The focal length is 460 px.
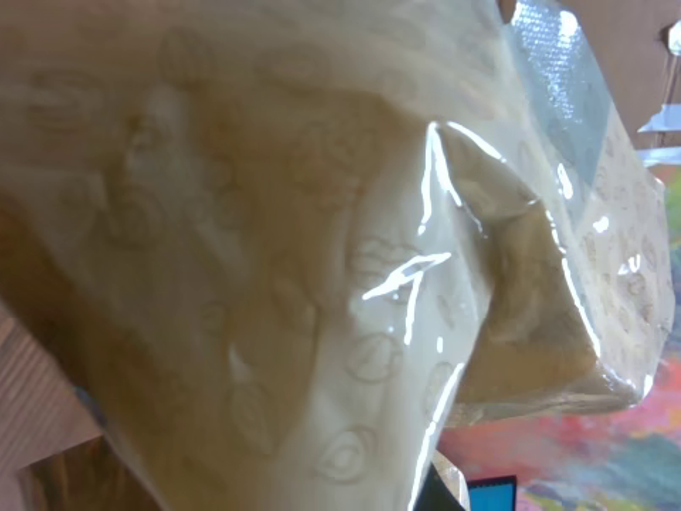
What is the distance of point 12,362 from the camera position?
33.2cm

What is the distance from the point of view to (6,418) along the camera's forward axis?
1.063 ft

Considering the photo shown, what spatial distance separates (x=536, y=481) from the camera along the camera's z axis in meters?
1.734

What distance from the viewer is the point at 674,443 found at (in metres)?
1.553

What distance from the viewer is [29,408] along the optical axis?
0.342m

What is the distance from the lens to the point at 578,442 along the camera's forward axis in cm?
161.4
